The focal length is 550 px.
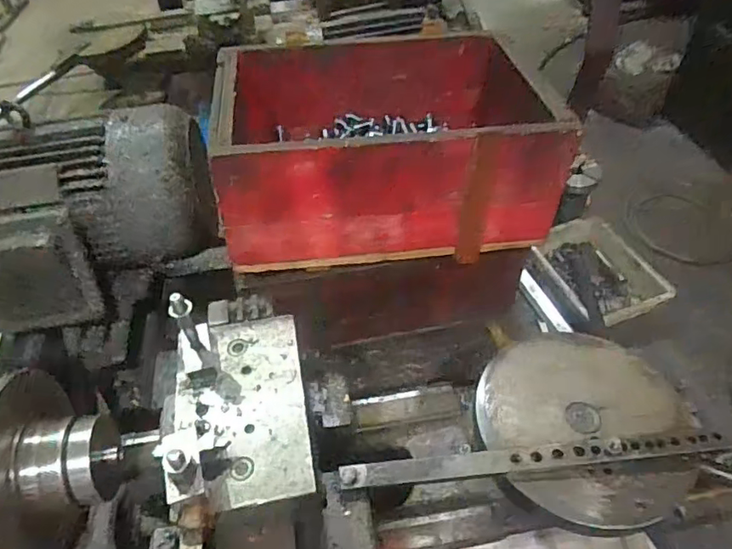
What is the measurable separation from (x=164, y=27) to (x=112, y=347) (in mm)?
848

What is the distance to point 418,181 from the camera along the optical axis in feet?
1.750

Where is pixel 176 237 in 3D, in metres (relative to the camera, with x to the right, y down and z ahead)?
(-0.229, -0.045, 0.659)

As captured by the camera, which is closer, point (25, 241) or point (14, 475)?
point (14, 475)

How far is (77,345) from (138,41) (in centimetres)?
80.5

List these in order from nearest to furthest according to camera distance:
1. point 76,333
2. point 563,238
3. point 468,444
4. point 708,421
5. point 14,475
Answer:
1. point 14,475
2. point 468,444
3. point 76,333
4. point 563,238
5. point 708,421

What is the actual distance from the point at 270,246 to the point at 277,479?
9.53 inches

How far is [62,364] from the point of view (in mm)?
672

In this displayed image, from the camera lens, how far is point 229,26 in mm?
1044

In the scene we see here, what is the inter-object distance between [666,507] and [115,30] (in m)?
1.293

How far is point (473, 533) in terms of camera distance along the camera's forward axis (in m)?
0.473

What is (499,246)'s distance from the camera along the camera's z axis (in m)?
0.623

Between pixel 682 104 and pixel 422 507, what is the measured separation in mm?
1776

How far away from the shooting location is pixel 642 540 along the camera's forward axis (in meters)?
0.540

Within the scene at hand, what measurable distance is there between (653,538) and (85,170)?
27.95 inches

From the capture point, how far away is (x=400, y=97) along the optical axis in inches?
28.83

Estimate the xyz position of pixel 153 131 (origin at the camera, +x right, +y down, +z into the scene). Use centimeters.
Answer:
(-24.4, -16.4, 62.4)

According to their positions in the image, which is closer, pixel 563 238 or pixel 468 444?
pixel 468 444

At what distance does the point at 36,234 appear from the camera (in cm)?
56.1

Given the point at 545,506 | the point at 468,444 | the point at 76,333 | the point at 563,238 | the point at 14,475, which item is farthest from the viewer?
the point at 563,238

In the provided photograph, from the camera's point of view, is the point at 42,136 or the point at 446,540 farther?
the point at 42,136

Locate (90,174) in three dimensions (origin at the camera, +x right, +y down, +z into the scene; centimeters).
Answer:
(-30.8, -11.2, 60.6)

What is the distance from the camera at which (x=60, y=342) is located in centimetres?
67.4
